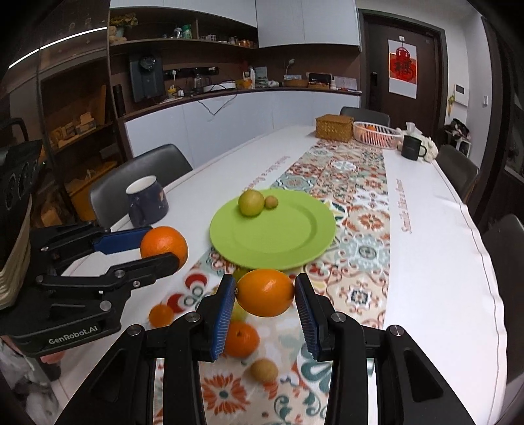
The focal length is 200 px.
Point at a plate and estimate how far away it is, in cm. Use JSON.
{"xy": [282, 235], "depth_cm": 33.6}
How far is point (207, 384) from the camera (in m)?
0.161
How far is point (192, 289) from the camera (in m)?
0.265
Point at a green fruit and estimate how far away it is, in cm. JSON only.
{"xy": [251, 203], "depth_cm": 35.9}
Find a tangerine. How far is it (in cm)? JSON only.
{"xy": [241, 338], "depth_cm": 17.8}
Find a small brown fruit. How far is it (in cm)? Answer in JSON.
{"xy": [271, 202], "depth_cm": 38.6}
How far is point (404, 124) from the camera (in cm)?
163.6
